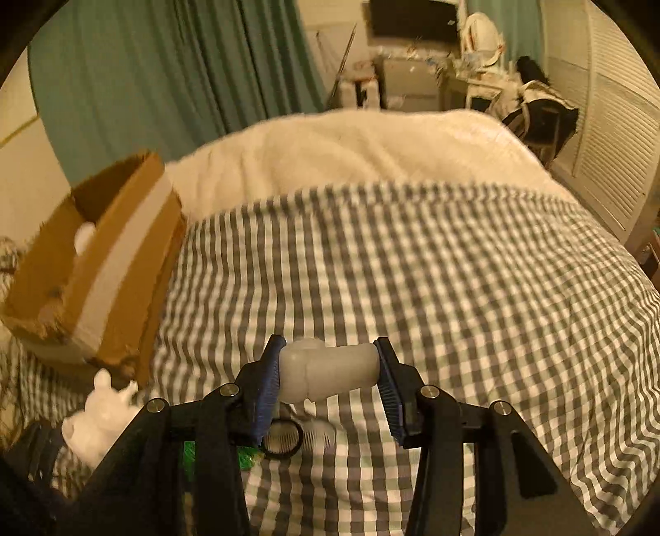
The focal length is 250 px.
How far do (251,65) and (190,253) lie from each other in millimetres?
2147

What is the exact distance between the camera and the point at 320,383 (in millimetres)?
104

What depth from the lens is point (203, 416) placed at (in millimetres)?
61

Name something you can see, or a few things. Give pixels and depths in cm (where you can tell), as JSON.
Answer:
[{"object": "box", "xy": [98, 264]}, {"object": "white blanket", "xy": [351, 152], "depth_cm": 33.5}]

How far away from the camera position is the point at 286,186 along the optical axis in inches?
12.44

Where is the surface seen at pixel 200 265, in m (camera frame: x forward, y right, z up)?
(0.307, -0.172, 0.015)

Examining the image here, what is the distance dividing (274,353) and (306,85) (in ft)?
7.338

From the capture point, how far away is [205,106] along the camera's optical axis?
5.346ft

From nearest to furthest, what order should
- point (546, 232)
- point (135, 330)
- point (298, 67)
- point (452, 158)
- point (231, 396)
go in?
1. point (231, 396)
2. point (135, 330)
3. point (546, 232)
4. point (452, 158)
5. point (298, 67)

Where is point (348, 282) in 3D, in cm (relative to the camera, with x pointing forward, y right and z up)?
(24.9, 1.8, -0.6)

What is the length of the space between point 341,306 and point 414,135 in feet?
1.023

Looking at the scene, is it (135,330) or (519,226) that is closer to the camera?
(135,330)

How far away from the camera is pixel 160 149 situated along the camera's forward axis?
117.0cm

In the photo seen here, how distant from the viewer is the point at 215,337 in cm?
23.7

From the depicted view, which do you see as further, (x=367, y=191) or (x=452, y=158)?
(x=452, y=158)

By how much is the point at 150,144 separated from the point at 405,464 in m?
1.721

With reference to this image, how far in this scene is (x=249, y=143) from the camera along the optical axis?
1.333ft

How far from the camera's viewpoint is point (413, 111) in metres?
1.500
